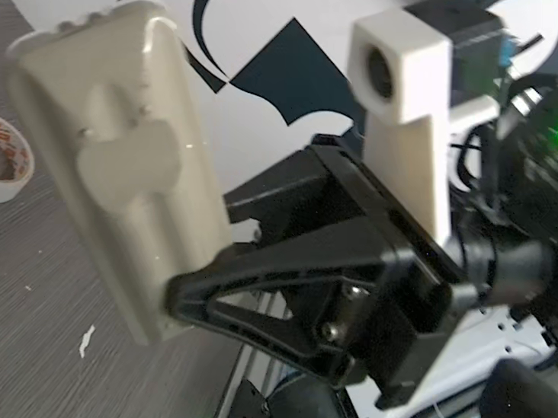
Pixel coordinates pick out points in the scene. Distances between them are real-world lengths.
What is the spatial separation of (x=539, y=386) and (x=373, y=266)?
0.11 metres

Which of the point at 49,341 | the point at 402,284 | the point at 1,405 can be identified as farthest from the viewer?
the point at 49,341

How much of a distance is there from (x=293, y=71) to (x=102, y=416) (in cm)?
46.7

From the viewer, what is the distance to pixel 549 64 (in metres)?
0.66

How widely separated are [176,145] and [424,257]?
0.361 ft

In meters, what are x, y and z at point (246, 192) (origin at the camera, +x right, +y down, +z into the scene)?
(-0.014, -0.008, 0.214)

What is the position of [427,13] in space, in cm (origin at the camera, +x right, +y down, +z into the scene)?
(5.3, -6.6, 18.0)

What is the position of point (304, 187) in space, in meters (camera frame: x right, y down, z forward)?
(0.010, -0.010, 0.224)

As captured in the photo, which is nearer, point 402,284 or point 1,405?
point 402,284

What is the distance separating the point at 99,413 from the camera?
18.66 inches

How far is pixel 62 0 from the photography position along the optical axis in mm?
739

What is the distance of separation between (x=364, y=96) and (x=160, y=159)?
3.46 inches

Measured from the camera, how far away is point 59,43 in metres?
0.12

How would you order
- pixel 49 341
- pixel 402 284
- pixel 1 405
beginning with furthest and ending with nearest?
pixel 49 341
pixel 1 405
pixel 402 284

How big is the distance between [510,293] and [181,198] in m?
0.19

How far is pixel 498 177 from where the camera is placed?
251mm

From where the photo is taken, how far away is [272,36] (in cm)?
70.9

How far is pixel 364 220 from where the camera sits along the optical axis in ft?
0.68

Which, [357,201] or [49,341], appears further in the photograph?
[49,341]

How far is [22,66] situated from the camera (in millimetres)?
124

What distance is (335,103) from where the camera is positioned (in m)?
0.73

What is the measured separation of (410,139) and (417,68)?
1.38 inches
